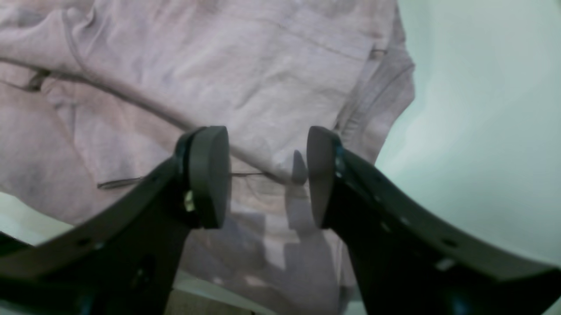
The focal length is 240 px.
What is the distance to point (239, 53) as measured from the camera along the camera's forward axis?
0.506 ft

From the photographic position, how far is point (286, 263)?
15.1 cm

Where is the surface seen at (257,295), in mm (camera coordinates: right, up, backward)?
(-15, -89, -154)

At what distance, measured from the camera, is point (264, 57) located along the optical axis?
0.510 ft

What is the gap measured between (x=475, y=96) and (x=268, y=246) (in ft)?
0.65

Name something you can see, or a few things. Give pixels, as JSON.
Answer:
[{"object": "T-shirt", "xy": [219, 65]}]

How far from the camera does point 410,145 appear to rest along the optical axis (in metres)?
0.19

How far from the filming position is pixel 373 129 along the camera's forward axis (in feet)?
0.54

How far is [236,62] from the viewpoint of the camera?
153mm

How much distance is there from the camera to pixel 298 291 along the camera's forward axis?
0.15 metres

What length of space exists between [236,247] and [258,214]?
0.082 ft

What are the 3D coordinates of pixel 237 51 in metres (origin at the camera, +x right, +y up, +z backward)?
(-0.028, 0.068, -0.154)

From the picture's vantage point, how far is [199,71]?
0.479 ft
